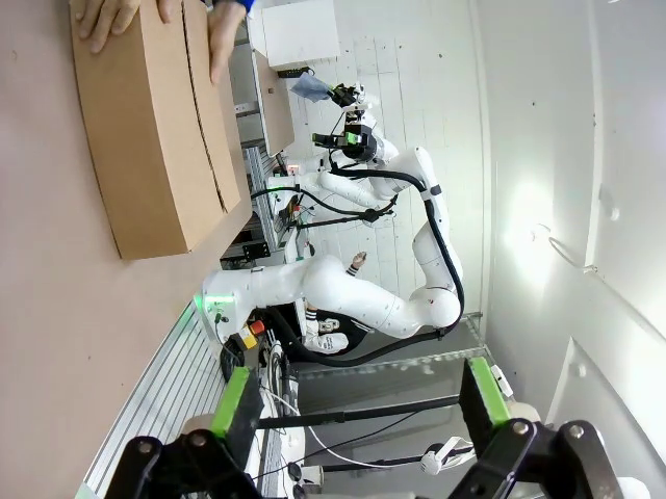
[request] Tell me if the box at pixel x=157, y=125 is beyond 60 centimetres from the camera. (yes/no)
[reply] no
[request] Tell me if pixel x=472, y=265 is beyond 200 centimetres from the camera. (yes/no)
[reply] yes
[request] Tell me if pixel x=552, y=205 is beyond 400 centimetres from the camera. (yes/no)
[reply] no
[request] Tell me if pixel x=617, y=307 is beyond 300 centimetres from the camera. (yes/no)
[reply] no
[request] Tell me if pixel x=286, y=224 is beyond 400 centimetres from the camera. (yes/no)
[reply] no
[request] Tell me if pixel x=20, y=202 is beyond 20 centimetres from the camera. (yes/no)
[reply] yes
